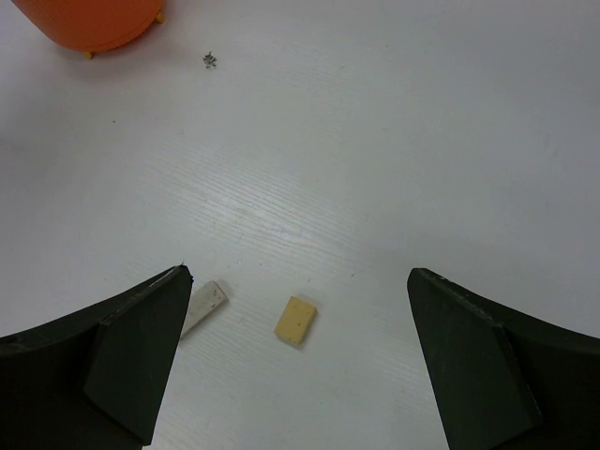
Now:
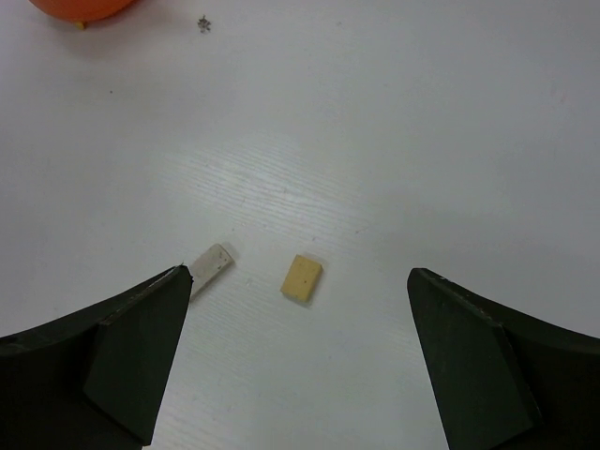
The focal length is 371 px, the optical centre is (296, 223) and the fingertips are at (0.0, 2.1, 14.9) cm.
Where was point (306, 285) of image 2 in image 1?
[299, 327]
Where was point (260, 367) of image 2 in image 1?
[250, 411]
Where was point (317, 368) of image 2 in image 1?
[308, 413]
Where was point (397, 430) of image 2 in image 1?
out of view
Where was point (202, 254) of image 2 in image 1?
[197, 291]
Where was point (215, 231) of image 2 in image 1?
[210, 267]
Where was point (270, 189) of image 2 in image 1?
[267, 228]
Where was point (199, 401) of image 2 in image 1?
[185, 444]
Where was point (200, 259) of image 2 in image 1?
[193, 296]
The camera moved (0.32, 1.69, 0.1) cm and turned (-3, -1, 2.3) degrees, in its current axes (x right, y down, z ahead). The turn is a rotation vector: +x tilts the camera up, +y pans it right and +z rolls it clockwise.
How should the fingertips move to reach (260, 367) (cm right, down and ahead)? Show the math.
Same point in image 1: (250, 411)
Lens distortion: small
Without the rotation = (250, 411) rotated by (3, 1, -2.3) degrees = (265, 388)
Parallax in y = 388 - 367 = 21 px
Pixels from centre = 388 - 223 = 165 px
Depth = (focal length * move down - pixels from centre * move ahead) / parallax = (371 * 1.69 - 165 * 0.1) / 21 = (626.99 - 16.5) / 21 = 610.49 / 21 = 29.1 cm
Right of the camera ≈ -2.9 cm
Down from the camera ≈ 11.4 cm
From the fingertips = (right, down, depth) - fingertips = (-2.9, 11.4, 29.1) - (0.0, 2.1, 14.9) = (-2.9, 9.3, 14.2) cm
Would closing now pinch that exact spot? no
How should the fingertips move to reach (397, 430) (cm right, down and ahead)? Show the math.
Same point in image 1: out of view, so can't triangulate
Depth ≈ 26.0 cm
Right of the camera ≈ 7.1 cm
Down from the camera ≈ 14.7 cm
From the fingertips = (right, down, depth) - fingertips = (7.1, 14.7, 26.0) - (0.0, 2.1, 14.9) = (7.1, 12.6, 11.1) cm
Would closing now pinch that exact spot? no
